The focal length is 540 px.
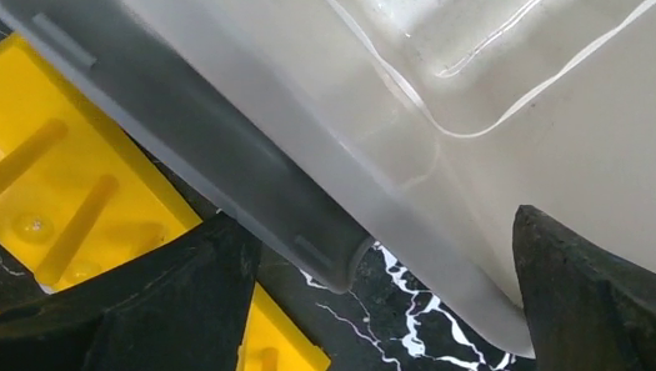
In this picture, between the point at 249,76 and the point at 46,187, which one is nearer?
the point at 249,76

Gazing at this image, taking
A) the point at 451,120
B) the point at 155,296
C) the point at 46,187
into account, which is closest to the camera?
the point at 155,296

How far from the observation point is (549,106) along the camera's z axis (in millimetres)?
202

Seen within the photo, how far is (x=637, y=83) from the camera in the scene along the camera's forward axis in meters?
0.175

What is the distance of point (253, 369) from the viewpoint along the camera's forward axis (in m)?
0.311

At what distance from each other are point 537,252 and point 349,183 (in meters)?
0.047

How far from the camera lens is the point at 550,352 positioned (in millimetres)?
110

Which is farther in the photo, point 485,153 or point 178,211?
point 178,211

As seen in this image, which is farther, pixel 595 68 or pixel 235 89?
pixel 595 68

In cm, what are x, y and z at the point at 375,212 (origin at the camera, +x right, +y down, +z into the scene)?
(1.0, 0.5, 11.1)

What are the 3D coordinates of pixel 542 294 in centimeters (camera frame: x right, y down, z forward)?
(4.7, 2.4, 11.5)

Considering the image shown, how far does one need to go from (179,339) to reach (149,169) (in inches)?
6.99

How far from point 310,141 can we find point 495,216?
0.314ft

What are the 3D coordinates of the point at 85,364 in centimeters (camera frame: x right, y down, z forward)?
(-2.8, 2.1, 6.9)

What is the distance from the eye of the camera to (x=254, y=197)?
4.83 inches

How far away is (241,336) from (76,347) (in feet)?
0.231

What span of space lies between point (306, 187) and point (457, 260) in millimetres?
38

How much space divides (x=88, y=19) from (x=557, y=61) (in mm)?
179

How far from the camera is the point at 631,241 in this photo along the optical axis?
0.473 feet

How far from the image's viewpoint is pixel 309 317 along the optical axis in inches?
12.54

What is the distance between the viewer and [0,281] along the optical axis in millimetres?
294

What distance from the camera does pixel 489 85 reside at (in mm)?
239

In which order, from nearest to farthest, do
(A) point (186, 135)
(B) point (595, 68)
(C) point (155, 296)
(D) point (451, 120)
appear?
(C) point (155, 296)
(A) point (186, 135)
(B) point (595, 68)
(D) point (451, 120)
